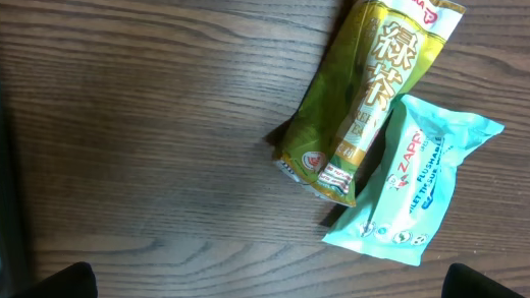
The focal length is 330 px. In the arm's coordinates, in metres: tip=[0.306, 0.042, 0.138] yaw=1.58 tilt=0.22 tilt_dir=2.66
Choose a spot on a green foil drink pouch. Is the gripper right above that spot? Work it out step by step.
Green foil drink pouch: pixel (401, 21)
Where the gripper would land: (240, 158)
Gap right in the picture ≈ 0.082 m
Gap up in the picture ≈ 0.086 m
Picture right, in the arm's axes = (cos(yaw), sin(yaw)) = (cos(1.58), sin(1.58)) = (-0.009, 1.000)
Picture up, in the arm's axes = (-sin(yaw), cos(yaw)) = (-1.000, -0.009)
Move = gap right × picture right + gap up × picture up = 0.082 × (-0.009, 1.000) + 0.086 × (-1.000, -0.009) = (-0.087, 0.081) m
Target = tip + move = (0.306, 0.042) + (-0.087, 0.081) = (0.219, 0.123) m
Length of the move = √((-0.087)² + 0.081²) = 0.119 m
Lined up (within 0.02 m)? 0.119 ≥ 0.02, so no
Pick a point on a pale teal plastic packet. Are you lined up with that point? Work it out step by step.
Pale teal plastic packet: pixel (387, 228)
Where the gripper would land: (240, 158)
Gap right in the picture ≈ 0.102 m
Gap up in the picture ≈ -0.044 m
Picture right, in the arm's axes = (cos(yaw), sin(yaw)) = (cos(1.58), sin(1.58)) = (-0.009, 1.000)
Picture up, in the arm's axes = (-sin(yaw), cos(yaw)) = (-1.000, -0.009)
Move = gap right × picture right + gap up × picture up = 0.102 × (-0.009, 1.000) + (-0.044) × (-1.000, -0.009) = (0.043, 0.102) m
Target = tip + move = (0.306, 0.042) + (0.043, 0.102) = (0.349, 0.144) m
Length of the move = √(0.043² + 0.102²) = 0.111 m
Lined up (within 0.02 m)? 0.111 ≥ 0.02, so no
